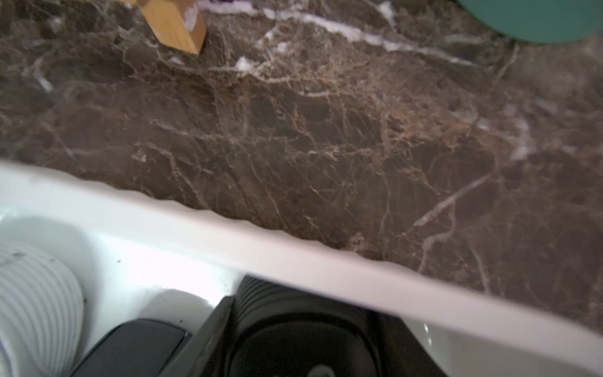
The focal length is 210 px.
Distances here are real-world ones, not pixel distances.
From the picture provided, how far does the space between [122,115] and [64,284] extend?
7.4 cm

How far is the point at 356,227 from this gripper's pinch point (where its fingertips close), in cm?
4.3

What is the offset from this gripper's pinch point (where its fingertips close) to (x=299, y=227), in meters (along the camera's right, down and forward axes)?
(0.000, -0.033, 0.006)

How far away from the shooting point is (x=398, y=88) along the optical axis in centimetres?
10.1

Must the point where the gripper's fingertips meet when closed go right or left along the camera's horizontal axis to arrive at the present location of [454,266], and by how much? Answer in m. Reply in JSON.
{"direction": "right", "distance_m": 0.075}

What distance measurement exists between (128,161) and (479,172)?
16.8 cm

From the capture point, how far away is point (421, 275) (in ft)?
0.336

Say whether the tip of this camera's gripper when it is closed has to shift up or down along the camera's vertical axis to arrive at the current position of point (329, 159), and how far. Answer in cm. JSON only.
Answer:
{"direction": "up", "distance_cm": 6.4}

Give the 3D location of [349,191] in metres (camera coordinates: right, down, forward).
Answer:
(0.024, 0.001, 0.102)

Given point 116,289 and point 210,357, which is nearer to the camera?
point 210,357

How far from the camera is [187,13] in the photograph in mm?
86

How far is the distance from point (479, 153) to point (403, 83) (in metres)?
0.049

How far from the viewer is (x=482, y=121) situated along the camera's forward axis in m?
0.102

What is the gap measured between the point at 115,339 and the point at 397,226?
0.123 metres

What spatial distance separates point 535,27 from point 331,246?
0.128 m

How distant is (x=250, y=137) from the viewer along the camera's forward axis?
10.1 cm

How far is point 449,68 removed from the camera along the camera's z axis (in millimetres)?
101

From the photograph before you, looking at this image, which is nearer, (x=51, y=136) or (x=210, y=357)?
(x=210, y=357)

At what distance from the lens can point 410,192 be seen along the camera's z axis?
10.2cm

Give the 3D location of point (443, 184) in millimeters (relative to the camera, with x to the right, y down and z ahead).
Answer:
(70, -2, 102)

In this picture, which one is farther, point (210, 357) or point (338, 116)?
point (338, 116)

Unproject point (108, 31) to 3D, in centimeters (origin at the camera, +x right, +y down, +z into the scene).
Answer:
(-9.1, -7.0, 10.0)

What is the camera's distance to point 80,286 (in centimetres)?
9.7

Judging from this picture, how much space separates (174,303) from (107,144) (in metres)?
0.077

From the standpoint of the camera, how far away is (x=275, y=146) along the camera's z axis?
101 mm
